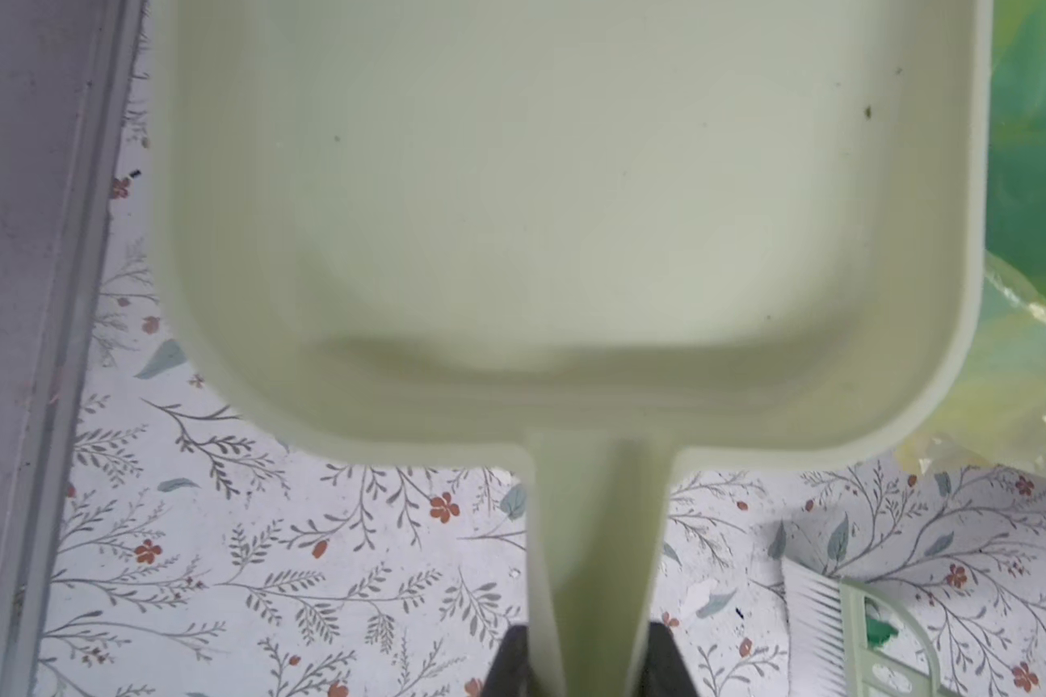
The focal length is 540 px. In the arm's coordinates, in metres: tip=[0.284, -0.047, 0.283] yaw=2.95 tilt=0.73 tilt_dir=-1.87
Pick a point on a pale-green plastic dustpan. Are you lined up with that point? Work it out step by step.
Pale-green plastic dustpan: at (569, 123)
Spot straight below the gripper: (580, 660)
Error right in the image ≈ -0.003 m
Error up in the image ≈ 0.090 m
Image right, in the arm's axes = (cos(yaw), sin(yaw)) = (cos(2.95), sin(2.95)) = (-0.982, 0.190)
Image up, in the arm's axes = (-sin(yaw), cos(yaw)) = (-0.190, -0.982)
Move = error right · image right + error up · image up = -0.003 · (-0.982, 0.190) + 0.090 · (-0.190, -0.982) = (-0.014, -0.089) m
New position = tip + move = (0.284, -0.047) + (-0.014, -0.089) = (0.270, -0.136) m
Length of the move = √((-0.014)² + (-0.089)²) = 0.090 m
Lined up (within 0.02 m)? 0.090 ≥ 0.02, so no
